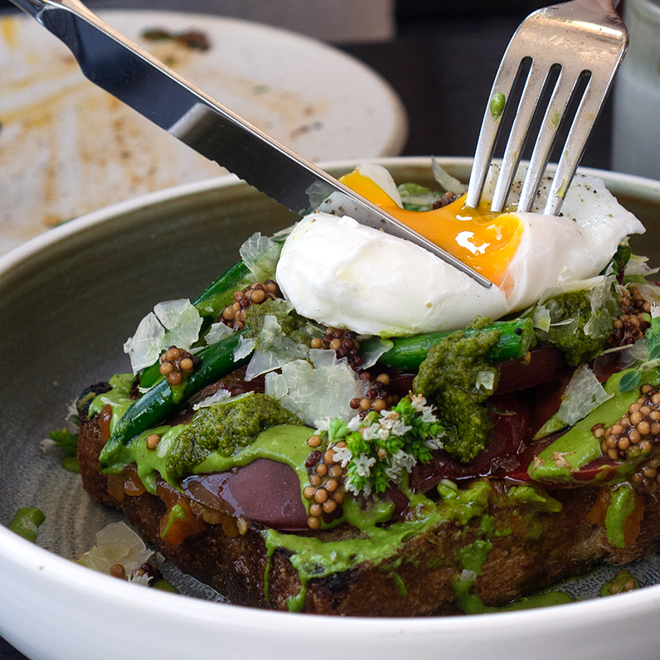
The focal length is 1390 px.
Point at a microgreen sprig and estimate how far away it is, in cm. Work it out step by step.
Location: (385, 444)
Edges: (344, 467), (434, 416)
Apparent size = sqrt((434 - 344)^2 + (467 - 416)^2) = 103 px
True size ≈ 2.0 cm
Depth = focal length * true size / apparent size = 1390 * 2.0 / 103 = 27.0 cm
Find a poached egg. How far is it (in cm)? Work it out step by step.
Location: (432, 286)
Edges: (277, 280), (641, 232)
Apparent size = sqrt((641 - 277)^2 + (280 - 232)^2) = 367 px
True size ≈ 7.8 cm
Depth = focal length * true size / apparent size = 1390 * 7.8 / 367 = 29.5 cm
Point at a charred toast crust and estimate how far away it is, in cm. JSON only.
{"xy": [442, 544], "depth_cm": 27.2}
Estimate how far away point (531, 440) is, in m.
0.289
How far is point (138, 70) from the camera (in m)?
0.287
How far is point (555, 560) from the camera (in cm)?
29.3
